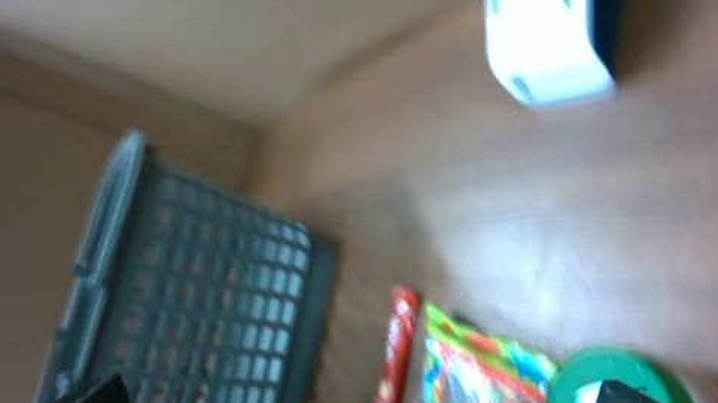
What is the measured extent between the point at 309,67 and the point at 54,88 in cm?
47.8

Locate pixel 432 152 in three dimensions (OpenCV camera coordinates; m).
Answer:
(0.084, -0.055, 0.554)

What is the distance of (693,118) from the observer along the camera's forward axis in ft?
1.08

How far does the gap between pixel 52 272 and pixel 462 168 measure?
77.8 cm

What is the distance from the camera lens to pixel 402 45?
68.0 centimetres

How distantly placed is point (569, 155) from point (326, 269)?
14.15 inches

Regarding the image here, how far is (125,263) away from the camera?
48.0 cm

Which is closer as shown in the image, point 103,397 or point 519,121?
point 103,397

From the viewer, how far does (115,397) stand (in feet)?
0.29

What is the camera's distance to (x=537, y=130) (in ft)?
1.44

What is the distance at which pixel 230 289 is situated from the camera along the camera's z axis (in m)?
0.57

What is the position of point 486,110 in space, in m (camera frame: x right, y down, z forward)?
(0.131, -0.093, 0.502)

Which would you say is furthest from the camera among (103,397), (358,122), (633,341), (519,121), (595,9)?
(358,122)

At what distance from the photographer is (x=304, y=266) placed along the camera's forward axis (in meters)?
0.63

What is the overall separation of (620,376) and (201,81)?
33.55 inches

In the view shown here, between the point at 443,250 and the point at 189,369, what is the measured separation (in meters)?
0.31

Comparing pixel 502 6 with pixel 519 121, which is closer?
pixel 502 6

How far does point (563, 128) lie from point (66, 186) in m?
0.86

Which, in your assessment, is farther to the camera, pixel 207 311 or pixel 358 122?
pixel 358 122

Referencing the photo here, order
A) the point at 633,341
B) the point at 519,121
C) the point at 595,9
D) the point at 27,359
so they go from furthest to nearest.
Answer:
the point at 27,359 → the point at 519,121 → the point at 595,9 → the point at 633,341

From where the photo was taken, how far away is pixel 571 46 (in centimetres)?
36.1

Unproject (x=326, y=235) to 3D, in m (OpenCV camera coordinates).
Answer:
(-0.046, 0.050, 0.692)

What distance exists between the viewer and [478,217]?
0.46 metres
